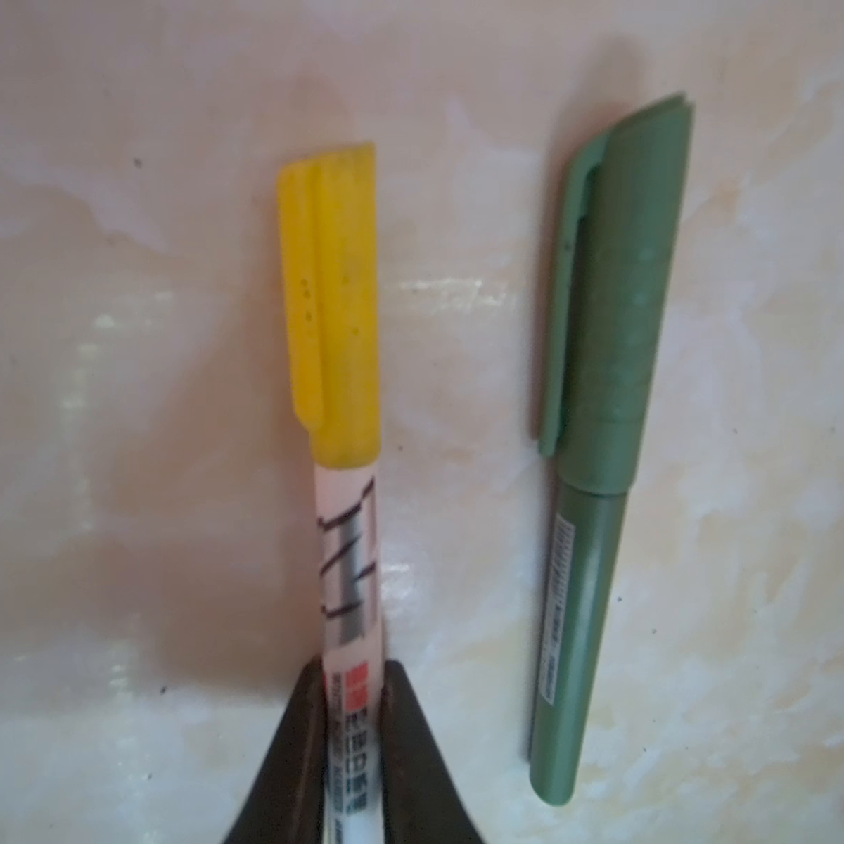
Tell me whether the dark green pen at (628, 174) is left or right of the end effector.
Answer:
right
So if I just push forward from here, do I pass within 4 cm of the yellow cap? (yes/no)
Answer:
no
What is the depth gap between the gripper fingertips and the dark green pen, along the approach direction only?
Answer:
approx. 1.4 cm
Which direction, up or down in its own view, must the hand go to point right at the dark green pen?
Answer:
up
